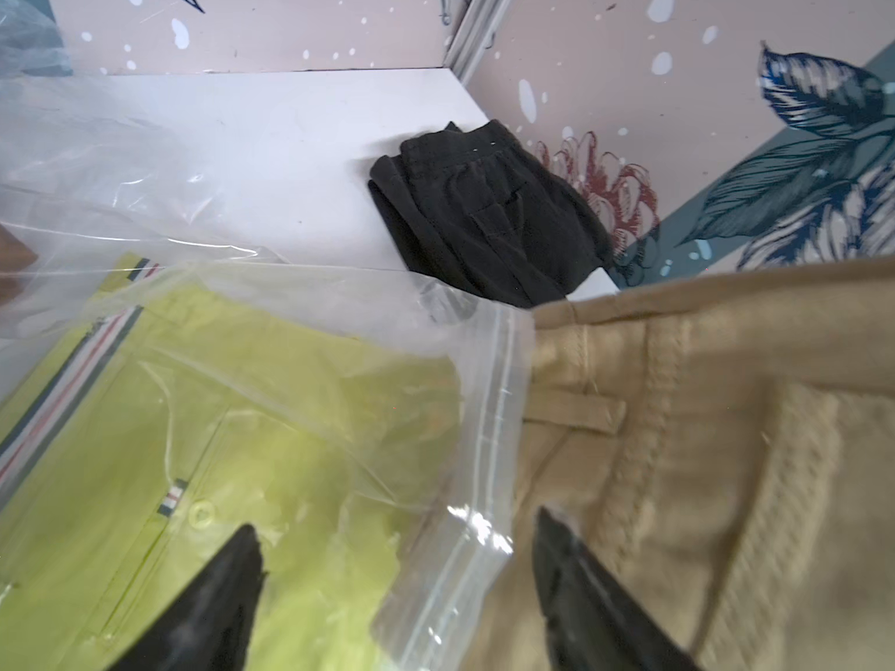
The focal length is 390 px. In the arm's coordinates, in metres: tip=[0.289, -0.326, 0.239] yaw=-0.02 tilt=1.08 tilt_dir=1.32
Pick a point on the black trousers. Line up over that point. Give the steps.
Black trousers: pixel (488, 223)
Going straight down, the gripper lands at: (282, 564)
Offset right in the picture ≈ 0.183 m
Offset up in the picture ≈ 0.319 m
Picture right, in the arm's axes = (cos(yaw), sin(yaw)) = (cos(-0.02), sin(-0.02)) = (1.000, -0.020)
Picture up, in the arm's axes = (-sin(yaw), cos(yaw)) = (0.020, 1.000)
Move = offset right · picture right + offset up · picture up = 0.183 · (1.000, -0.020) + 0.319 · (0.020, 1.000) = (0.189, 0.315) m
Target = tip + move = (0.289, -0.326) + (0.189, 0.315) = (0.478, -0.011) m
Length of the move = √(0.189² + 0.315²) = 0.367 m
Lined up already (within 0.02 m)? 0.367 ≥ 0.02, so no
